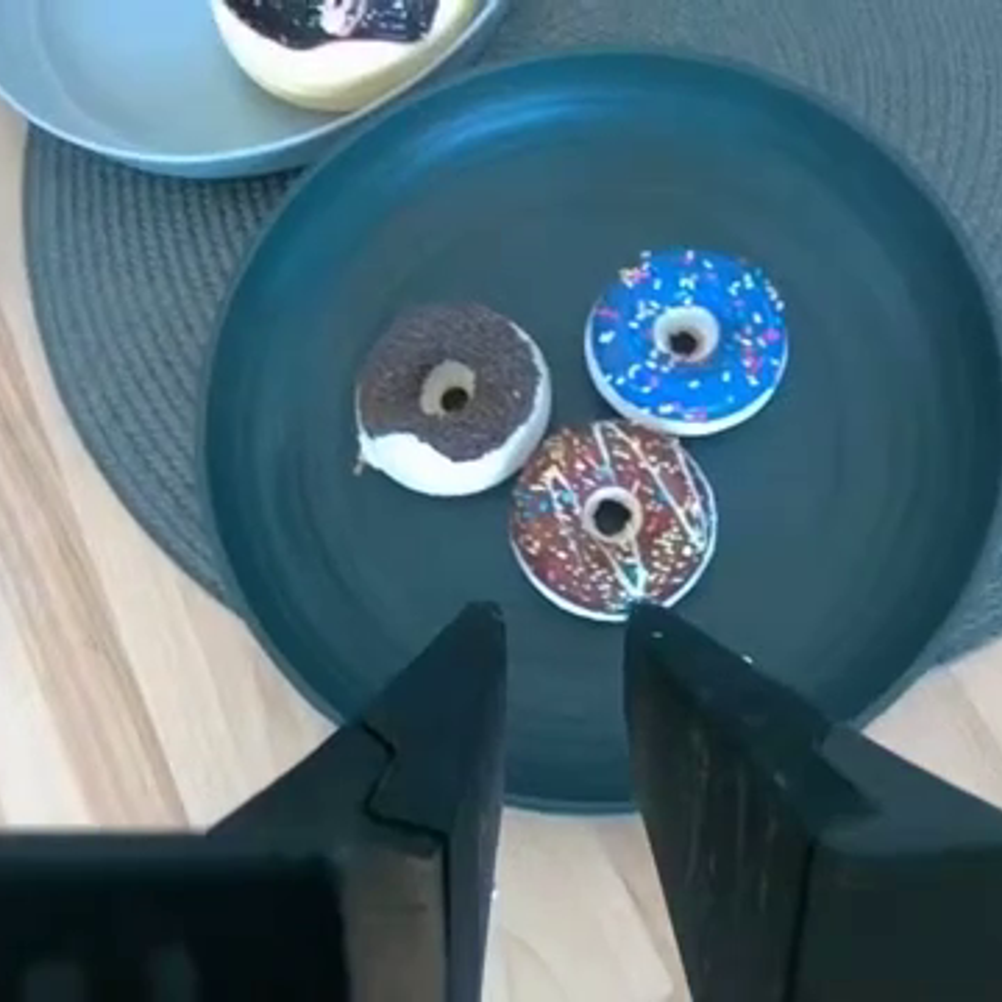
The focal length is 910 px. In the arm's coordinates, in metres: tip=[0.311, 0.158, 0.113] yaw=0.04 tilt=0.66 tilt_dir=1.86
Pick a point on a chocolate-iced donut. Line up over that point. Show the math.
Chocolate-iced donut: at (616, 513)
Where the gripper would land: (628, 711)
Error right in the picture ~ -0.001 m
Error up in the picture ~ 0.045 m
Picture right, in the arm's axes = (cos(yaw), sin(yaw)) = (cos(0.04), sin(0.04)) = (0.999, 0.040)
Picture up, in the arm's axes = (-sin(yaw), cos(yaw)) = (-0.040, 0.999)
Move = error right * picture right + error up * picture up = -0.001 * (0.999, 0.040) + 0.045 * (-0.040, 0.999) = (-0.003, 0.045) m
Goal = tip + move = (0.311, 0.158) + (-0.003, 0.045) = (0.308, 0.203) m
Distance to move = sqrt((-0.003)**2 + 0.045**2) = 0.045 m
Lined up already (within 0.02 m)? 0.045 >= 0.02, so no
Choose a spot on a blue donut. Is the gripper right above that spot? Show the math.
Blue donut: at (683, 338)
Where the gripper would land: (628, 711)
Error right in the picture ~ 0.018 m
Error up in the picture ~ 0.090 m
Picture right, in the arm's axes = (cos(yaw), sin(yaw)) = (cos(0.04), sin(0.04)) = (0.999, 0.040)
Picture up, in the arm's axes = (-sin(yaw), cos(yaw)) = (-0.040, 0.999)
Move = error right * picture right + error up * picture up = 0.018 * (0.999, 0.040) + 0.090 * (-0.040, 0.999) = (0.014, 0.091) m
Goal = tip + move = (0.311, 0.158) + (0.014, 0.091) = (0.325, 0.249) m
Distance to move = sqrt(0.014**2 + 0.091**2) = 0.092 m
Lined up (within 0.02 m)? 0.092 >= 0.02, so no
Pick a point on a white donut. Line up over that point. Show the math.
White donut: at (332, 54)
Where the gripper would land: (628, 711)
Error right in the picture ~ -0.074 m
Error up in the picture ~ 0.176 m
Picture right, in the arm's axes = (cos(yaw), sin(yaw)) = (cos(0.04), sin(0.04)) = (0.999, 0.040)
Picture up, in the arm's axes = (-sin(yaw), cos(yaw)) = (-0.040, 0.999)
Move = error right * picture right + error up * picture up = -0.074 * (0.999, 0.040) + 0.176 * (-0.040, 0.999) = (-0.081, 0.173) m
Goal = tip + move = (0.311, 0.158) + (-0.081, 0.173) = (0.230, 0.331) m
Distance to move = sqrt((-0.081)**2 + 0.173**2) = 0.191 m
Lined up already (within 0.02 m)? 0.191 >= 0.02, so no
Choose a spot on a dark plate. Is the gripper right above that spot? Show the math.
Dark plate: at (571, 162)
Where the gripper would land: (628, 711)
Error right in the picture ~ -0.010 m
Error up in the picture ~ 0.146 m
Picture right, in the arm's axes = (cos(yaw), sin(yaw)) = (cos(0.04), sin(0.04)) = (0.999, 0.040)
Picture up, in the arm's axes = (-sin(yaw), cos(yaw)) = (-0.040, 0.999)
Move = error right * picture right + error up * picture up = -0.010 * (0.999, 0.040) + 0.146 * (-0.040, 0.999) = (-0.016, 0.145) m
Goal = tip + move = (0.311, 0.158) + (-0.016, 0.145) = (0.295, 0.303) m
Distance to move = sqrt((-0.016)**2 + 0.145**2) = 0.146 m
Lined up (within 0.02 m)? 0.146 >= 0.02, so no
